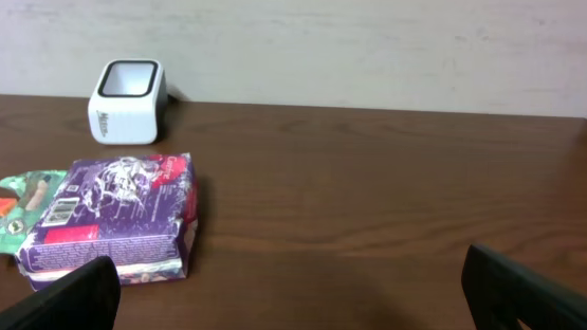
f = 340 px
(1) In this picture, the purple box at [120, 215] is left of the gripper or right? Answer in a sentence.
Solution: Relative to the end effector, the purple box falls on the left.
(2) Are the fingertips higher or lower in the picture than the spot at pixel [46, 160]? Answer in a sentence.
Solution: The fingertips are lower in the picture.
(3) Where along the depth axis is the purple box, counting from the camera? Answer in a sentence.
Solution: The camera sees the purple box at a depth of 269 mm.
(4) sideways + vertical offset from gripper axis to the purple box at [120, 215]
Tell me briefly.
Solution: Move 129 mm to the left and 82 mm down.
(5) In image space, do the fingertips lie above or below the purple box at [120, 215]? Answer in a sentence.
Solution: The fingertips appear below the purple box at [120, 215] in the 2D image.
